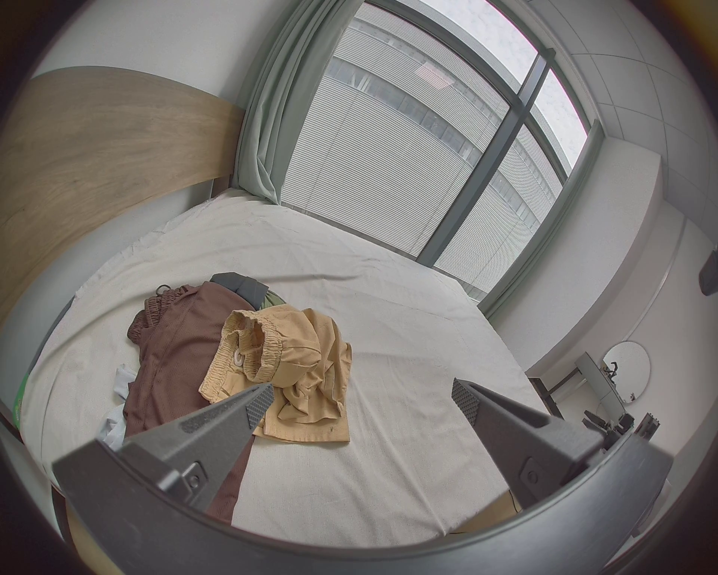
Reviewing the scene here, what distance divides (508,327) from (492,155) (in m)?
1.65

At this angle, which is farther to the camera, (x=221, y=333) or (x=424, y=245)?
(x=424, y=245)

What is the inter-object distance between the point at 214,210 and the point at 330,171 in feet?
2.43

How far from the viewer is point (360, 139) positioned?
103.7 cm

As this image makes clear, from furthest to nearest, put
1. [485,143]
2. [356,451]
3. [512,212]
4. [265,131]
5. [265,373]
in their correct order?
[512,212] > [485,143] > [265,131] > [356,451] > [265,373]

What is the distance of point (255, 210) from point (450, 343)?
1140 mm

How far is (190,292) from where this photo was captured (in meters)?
0.32

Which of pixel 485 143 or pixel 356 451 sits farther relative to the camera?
pixel 485 143

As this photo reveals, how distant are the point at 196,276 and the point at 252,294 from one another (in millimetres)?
178

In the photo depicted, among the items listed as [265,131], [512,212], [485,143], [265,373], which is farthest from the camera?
[512,212]

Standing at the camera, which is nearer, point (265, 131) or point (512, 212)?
point (265, 131)

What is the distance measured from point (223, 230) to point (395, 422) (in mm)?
837

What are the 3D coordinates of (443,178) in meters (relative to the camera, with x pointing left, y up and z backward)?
(-0.649, 0.832, -1.276)

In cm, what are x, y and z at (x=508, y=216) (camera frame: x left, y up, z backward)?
(-137.3, 65.7, -143.1)

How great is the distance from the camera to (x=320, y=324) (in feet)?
1.43

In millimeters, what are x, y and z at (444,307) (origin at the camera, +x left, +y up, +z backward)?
(-495, -111, -1053)

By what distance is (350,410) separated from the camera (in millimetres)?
376

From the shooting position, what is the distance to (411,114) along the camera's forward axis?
3.192 feet

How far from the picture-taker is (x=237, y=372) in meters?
0.28

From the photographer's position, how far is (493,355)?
0.87 meters

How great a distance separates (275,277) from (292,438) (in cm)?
44.9

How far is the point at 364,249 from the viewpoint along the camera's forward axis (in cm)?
118.3

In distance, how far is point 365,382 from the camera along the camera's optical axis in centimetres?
45.1
